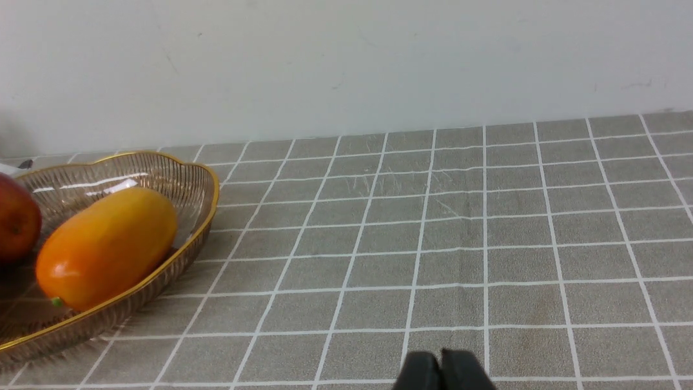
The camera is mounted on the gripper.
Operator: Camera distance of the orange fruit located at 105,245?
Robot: The distance between the lens and the orange fruit located at 105,245 is 37.1 cm.
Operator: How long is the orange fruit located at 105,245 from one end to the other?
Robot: Measured end to end, the orange fruit located at 105,245 is approximately 10.7 cm.
